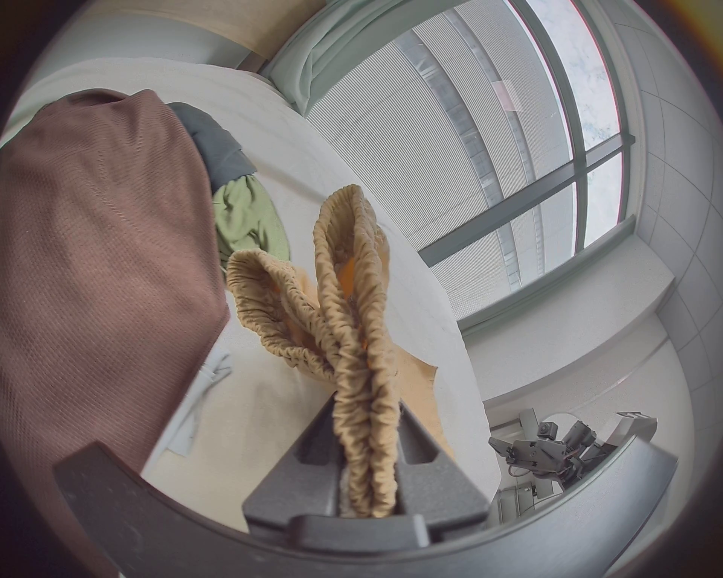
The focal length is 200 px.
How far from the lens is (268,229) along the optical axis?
18.7 cm

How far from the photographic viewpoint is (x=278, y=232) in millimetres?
205

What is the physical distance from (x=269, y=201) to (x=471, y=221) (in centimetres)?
151.8

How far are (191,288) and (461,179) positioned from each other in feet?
4.707

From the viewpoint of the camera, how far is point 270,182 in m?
0.284

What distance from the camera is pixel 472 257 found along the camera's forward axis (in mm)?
1464

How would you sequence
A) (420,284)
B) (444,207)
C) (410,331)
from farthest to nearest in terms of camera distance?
(444,207), (420,284), (410,331)

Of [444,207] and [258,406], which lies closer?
[258,406]

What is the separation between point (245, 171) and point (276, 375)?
0.232m

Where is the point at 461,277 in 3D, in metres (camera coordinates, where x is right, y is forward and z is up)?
(0.885, 1.608, 0.109)

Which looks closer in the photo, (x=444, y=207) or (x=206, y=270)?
(x=206, y=270)

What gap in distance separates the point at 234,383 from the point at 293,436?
72 millimetres

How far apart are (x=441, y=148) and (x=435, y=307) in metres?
0.923

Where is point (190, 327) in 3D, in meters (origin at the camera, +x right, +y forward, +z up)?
(-0.118, 0.106, -0.027)

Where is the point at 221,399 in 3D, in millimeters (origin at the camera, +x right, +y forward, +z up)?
(-107, 117, -84)

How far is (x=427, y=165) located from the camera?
3.364 feet

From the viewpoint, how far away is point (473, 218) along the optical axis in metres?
1.310

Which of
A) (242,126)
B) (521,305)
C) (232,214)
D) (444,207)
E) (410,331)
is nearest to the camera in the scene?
(232,214)

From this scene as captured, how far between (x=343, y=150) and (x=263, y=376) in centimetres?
115.7

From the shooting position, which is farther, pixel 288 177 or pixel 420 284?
pixel 420 284

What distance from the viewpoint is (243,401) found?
130 millimetres

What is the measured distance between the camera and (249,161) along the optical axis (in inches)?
8.26

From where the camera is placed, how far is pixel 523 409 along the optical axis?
5.131 feet
